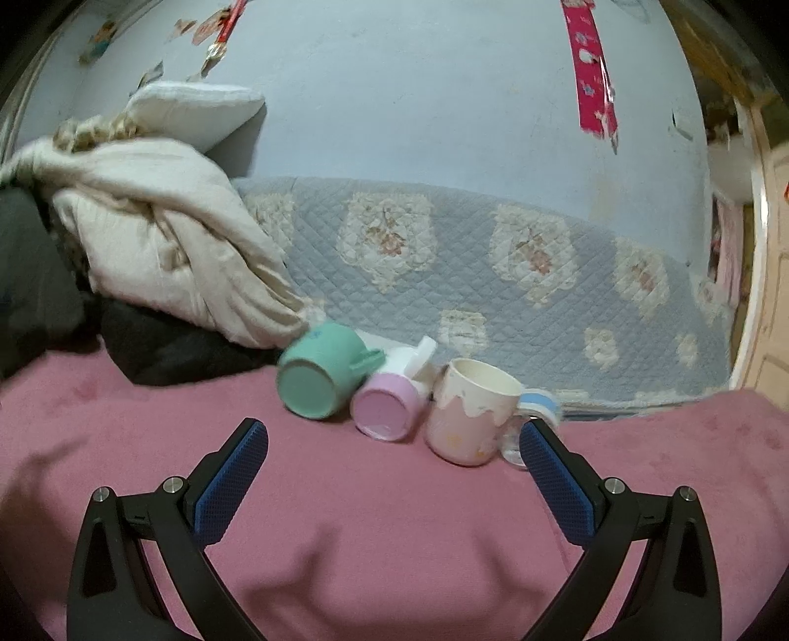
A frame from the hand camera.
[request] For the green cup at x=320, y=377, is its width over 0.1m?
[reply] no
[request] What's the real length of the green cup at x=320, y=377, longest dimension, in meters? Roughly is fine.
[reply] 0.12m
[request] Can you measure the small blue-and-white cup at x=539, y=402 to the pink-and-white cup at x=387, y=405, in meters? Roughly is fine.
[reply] 0.18m
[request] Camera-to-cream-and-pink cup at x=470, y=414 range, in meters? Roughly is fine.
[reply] 0.27m
